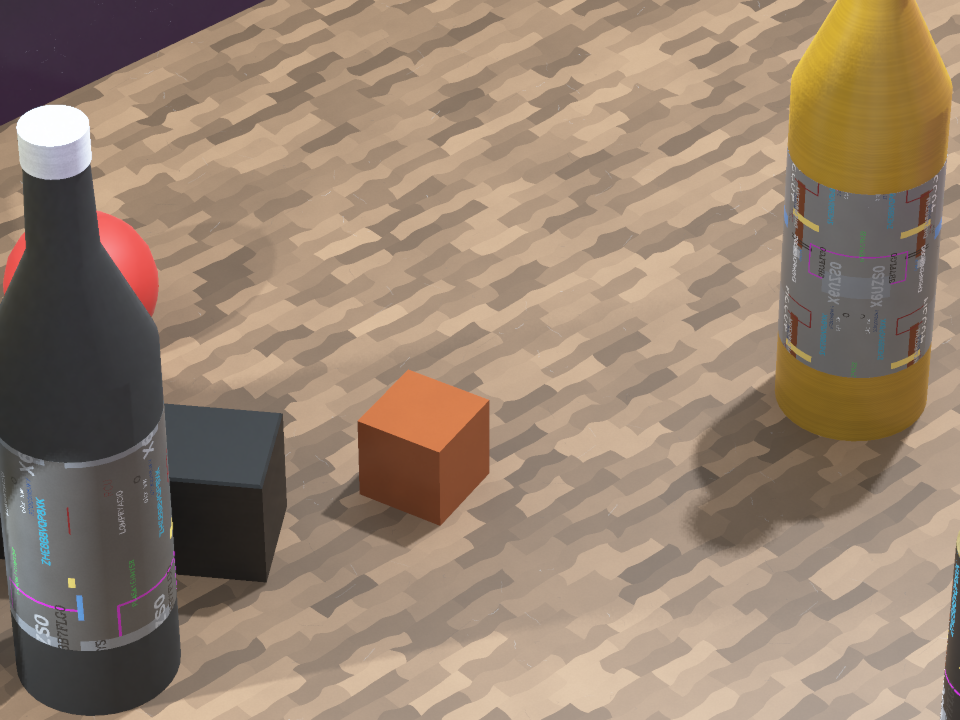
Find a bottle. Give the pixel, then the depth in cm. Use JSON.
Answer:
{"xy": [82, 449], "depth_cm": 173.4}

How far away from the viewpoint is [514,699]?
1.838 meters

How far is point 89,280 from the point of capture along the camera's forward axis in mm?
1706

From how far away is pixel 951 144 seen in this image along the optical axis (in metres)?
2.178

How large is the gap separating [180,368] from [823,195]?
34.9 cm

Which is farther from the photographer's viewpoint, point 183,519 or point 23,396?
point 183,519

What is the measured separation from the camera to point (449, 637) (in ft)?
6.139

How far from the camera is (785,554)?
1.916 m

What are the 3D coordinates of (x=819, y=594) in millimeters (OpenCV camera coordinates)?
(160, 110, 1893)

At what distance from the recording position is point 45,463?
174.0 centimetres

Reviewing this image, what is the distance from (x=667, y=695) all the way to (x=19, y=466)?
31.8 centimetres

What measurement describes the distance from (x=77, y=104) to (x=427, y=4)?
0.215 metres

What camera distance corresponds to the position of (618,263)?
209.6 cm

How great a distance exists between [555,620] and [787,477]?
0.505 feet

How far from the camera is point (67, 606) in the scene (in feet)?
5.873

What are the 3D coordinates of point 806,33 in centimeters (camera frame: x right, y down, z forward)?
(18.4, -18.4, 226.3)

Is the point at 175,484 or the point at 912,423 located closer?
the point at 175,484

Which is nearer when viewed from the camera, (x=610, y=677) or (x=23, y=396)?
(x=23, y=396)
